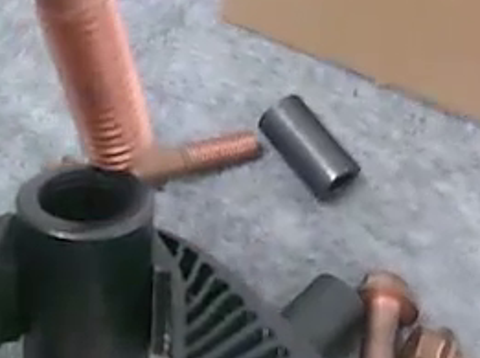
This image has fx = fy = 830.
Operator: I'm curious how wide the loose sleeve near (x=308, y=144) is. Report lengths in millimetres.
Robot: 18 mm
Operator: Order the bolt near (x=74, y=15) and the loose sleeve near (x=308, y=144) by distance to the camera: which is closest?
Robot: the bolt
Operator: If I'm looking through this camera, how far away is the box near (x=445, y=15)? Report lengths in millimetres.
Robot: 268 mm
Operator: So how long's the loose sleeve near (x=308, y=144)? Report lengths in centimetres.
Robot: 3.6 cm
